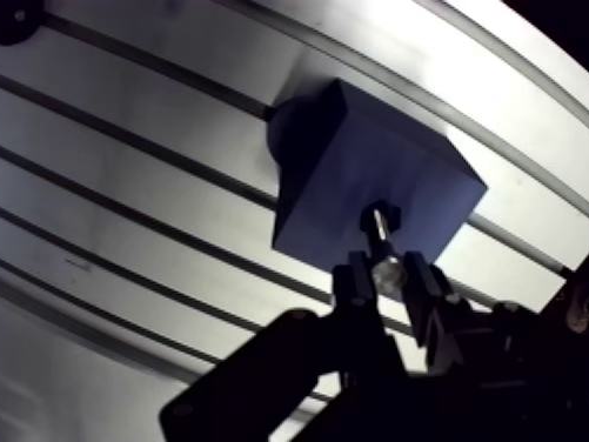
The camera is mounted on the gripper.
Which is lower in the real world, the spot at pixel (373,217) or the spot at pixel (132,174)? the spot at pixel (132,174)
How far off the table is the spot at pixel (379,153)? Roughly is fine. 70 millimetres
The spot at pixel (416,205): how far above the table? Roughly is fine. 71 millimetres
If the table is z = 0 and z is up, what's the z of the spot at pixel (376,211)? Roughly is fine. 74 millimetres
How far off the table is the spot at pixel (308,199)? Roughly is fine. 71 millimetres
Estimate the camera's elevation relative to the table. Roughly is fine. 246 millimetres
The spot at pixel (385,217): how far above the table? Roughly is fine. 75 millimetres
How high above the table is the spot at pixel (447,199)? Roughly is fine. 70 millimetres
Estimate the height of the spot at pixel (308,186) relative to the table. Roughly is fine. 72 millimetres
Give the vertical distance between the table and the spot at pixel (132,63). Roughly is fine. 0 millimetres
